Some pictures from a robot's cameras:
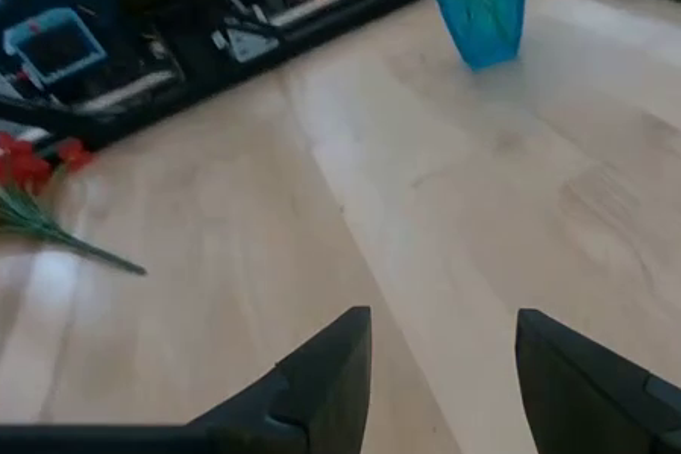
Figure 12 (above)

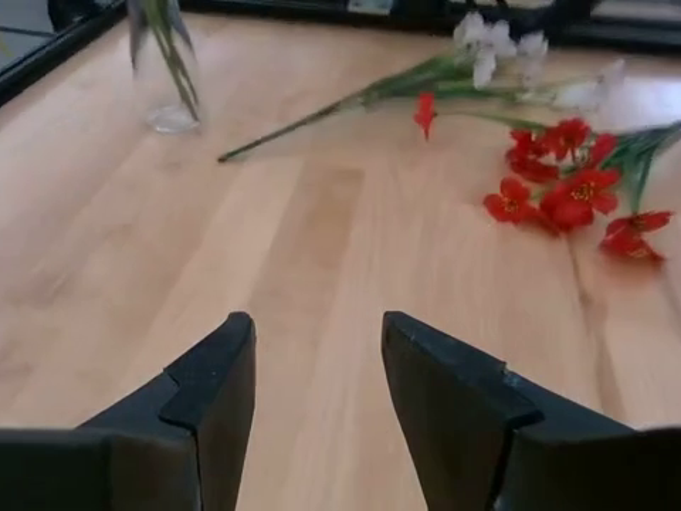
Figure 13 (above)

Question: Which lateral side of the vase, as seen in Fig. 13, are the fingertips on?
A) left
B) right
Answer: B

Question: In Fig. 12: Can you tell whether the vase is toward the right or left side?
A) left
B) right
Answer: B

